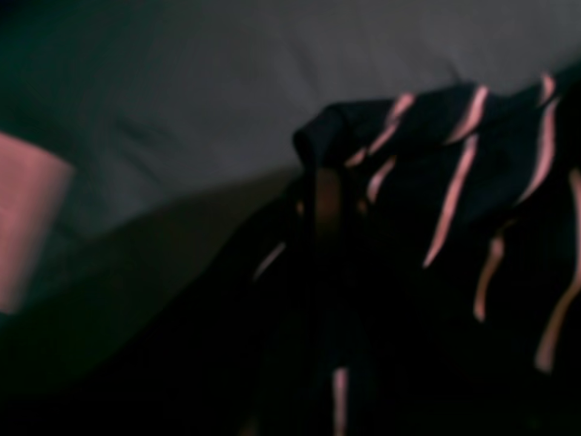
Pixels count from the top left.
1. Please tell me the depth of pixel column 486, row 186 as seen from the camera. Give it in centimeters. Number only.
14.6
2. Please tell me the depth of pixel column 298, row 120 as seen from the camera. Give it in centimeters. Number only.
16.1
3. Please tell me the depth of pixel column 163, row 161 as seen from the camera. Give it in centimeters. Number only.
16.2
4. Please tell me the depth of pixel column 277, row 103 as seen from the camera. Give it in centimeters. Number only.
16.2
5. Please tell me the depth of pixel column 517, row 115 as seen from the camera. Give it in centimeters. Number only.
15.3
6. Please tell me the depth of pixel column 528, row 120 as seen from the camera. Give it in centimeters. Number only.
15.2
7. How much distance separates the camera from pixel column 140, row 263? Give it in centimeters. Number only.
15.7
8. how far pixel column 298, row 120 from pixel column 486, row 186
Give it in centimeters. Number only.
9.5
